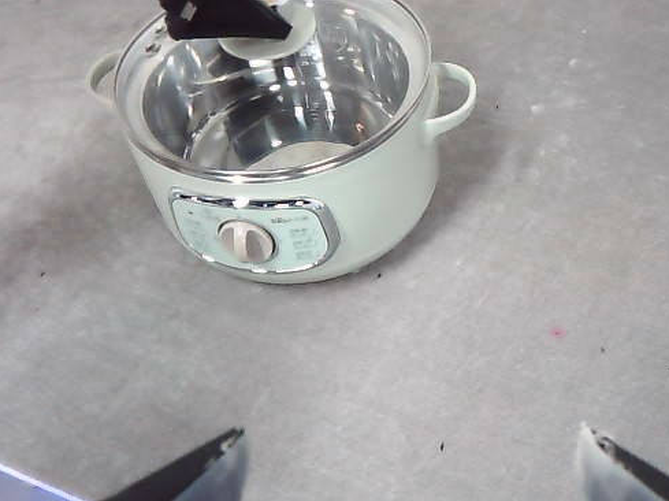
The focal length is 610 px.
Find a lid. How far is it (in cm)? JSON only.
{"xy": [238, 108], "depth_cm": 55.1}
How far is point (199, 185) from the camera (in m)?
0.41
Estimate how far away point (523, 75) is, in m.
0.65
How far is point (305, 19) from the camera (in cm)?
50.9
